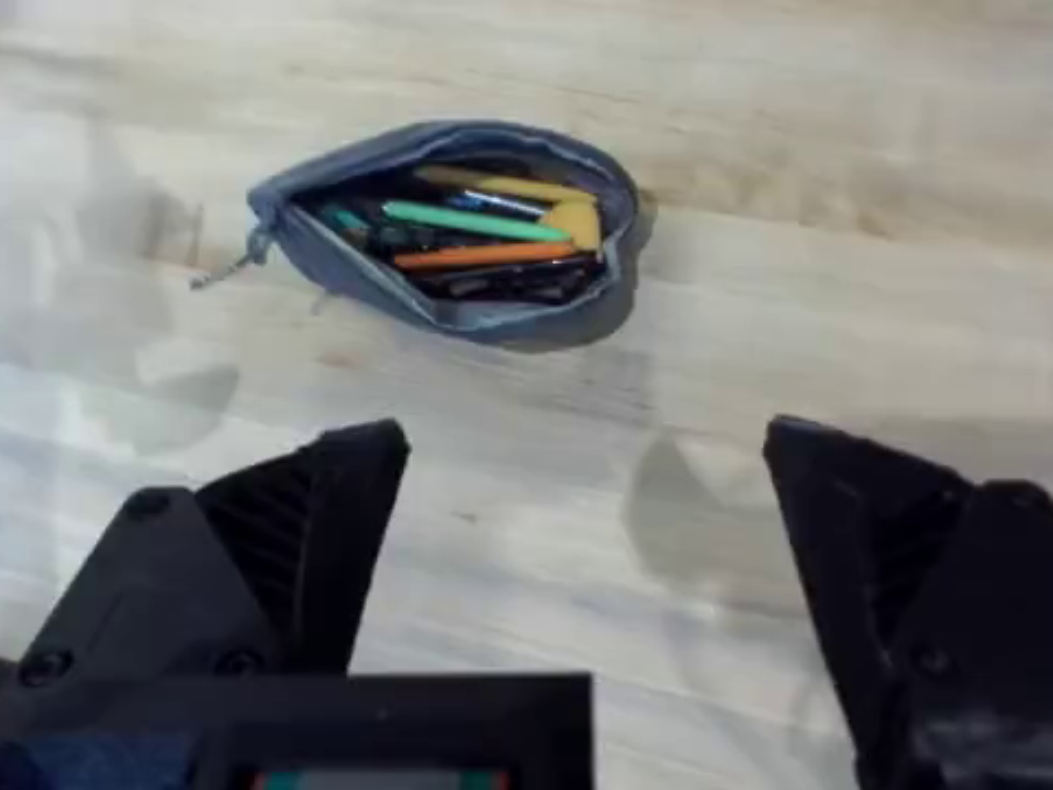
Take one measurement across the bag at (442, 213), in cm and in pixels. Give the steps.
Actual size ~ 10.5 cm
Endpoints: (432, 325), (452, 122)
Size in the image = sqrt((452 - 432)**2 + (325 - 122)**2) = 204 px
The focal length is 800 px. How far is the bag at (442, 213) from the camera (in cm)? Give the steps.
Distance from the camera = focal length * actual size / size in the image = 800 * 10.5 / 204 = 41.2 cm
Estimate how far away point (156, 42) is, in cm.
57.2
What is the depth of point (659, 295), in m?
0.482
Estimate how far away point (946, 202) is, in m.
0.454
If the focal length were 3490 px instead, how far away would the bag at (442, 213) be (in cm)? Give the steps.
Distance from the camera = focal length * actual size / size in the image = 3490 * 10.5 / 204 = 179.6 cm
